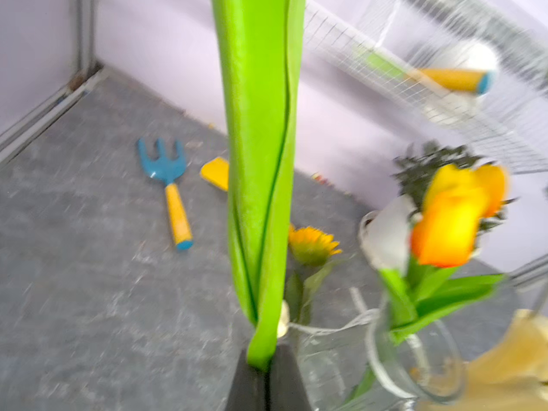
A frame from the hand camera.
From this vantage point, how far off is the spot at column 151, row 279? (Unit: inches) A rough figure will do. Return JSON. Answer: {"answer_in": 15}
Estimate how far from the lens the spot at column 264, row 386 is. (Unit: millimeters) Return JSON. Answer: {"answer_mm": 77}
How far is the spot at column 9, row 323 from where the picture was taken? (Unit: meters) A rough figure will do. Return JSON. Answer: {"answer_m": 0.29}
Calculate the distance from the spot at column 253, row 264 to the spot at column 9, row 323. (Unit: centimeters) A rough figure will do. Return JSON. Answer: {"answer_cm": 35}
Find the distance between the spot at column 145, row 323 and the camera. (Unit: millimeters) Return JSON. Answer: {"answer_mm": 347}
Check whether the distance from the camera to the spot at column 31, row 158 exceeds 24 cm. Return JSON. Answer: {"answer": true}
